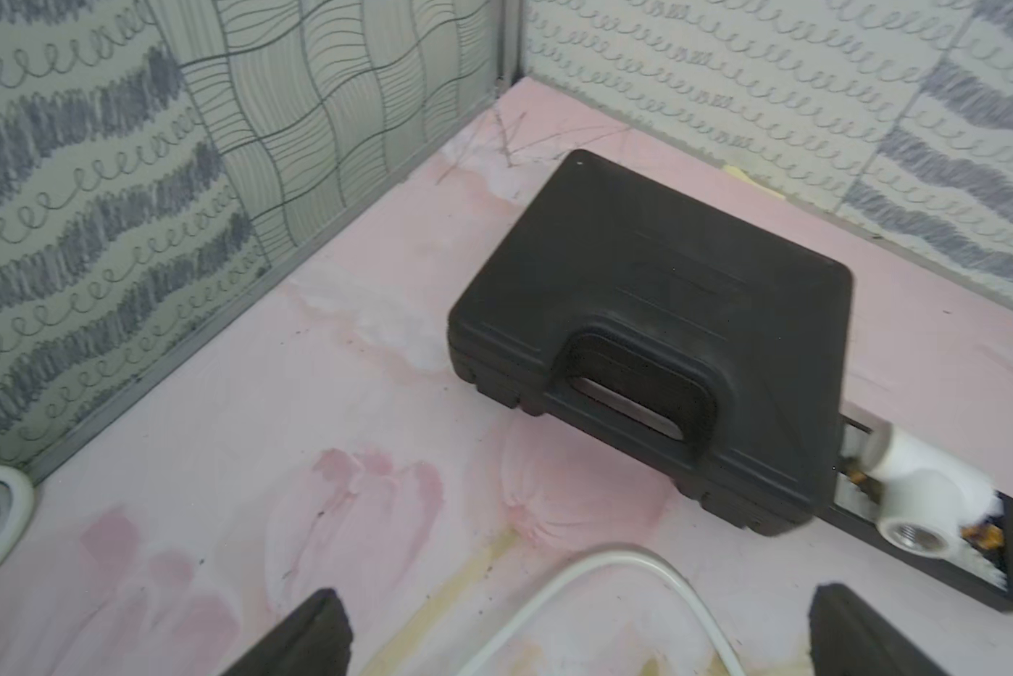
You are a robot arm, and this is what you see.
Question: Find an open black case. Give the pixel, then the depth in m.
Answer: no open black case in view

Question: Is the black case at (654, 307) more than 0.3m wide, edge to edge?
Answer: nope

